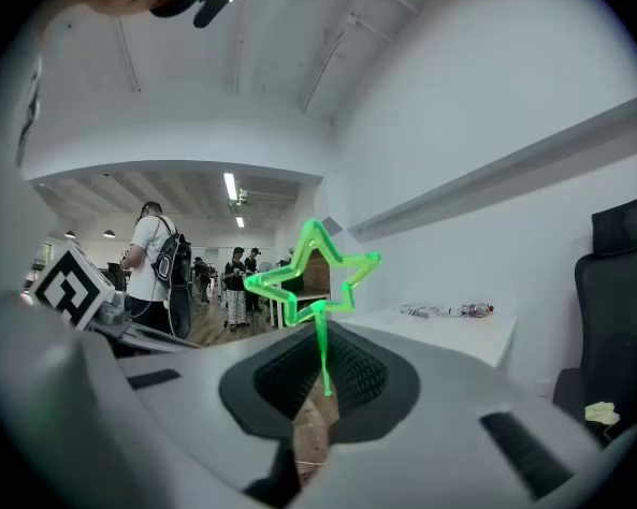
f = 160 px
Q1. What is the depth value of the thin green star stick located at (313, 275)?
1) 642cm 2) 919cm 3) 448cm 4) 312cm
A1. 4)

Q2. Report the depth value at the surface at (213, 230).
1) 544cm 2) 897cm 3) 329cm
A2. 1)

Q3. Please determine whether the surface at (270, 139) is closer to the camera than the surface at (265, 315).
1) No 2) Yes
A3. 2)

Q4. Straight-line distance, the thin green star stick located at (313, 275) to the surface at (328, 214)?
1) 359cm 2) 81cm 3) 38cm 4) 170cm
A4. 4)

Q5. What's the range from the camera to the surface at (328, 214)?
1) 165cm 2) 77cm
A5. 1)

